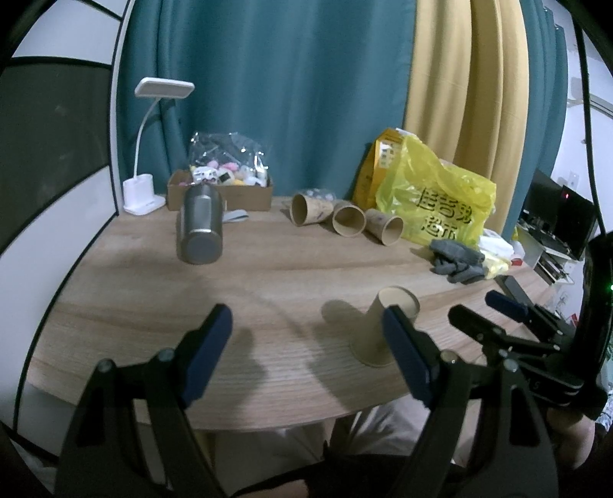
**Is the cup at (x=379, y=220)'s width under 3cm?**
no

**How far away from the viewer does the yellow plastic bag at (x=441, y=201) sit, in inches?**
That's 20.8in.

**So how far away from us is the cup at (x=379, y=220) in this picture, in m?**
I'd estimate 0.503m.

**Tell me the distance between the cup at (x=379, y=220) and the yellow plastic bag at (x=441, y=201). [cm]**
Straight line: 19.8cm.

